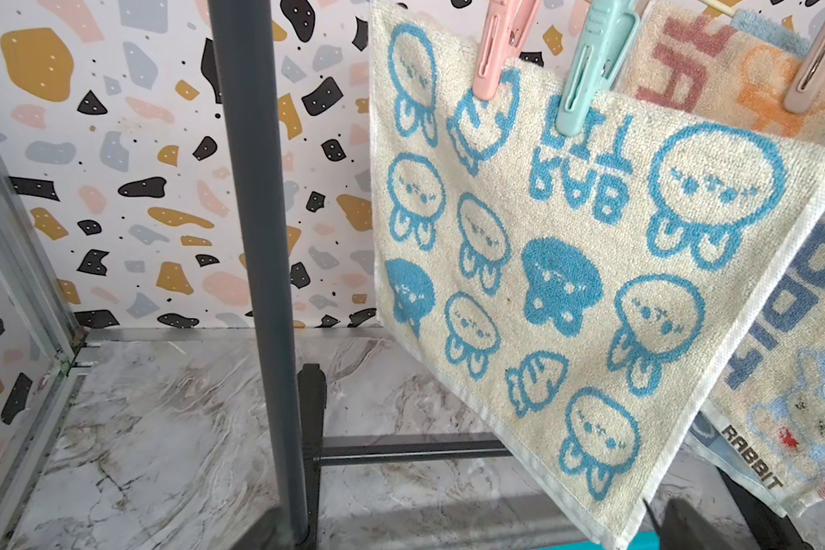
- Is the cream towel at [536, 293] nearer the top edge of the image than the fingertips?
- yes
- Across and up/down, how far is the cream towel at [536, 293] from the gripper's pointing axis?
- 1.5 inches to the right; 2.4 inches down
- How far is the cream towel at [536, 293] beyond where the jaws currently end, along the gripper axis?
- ~7.3 inches
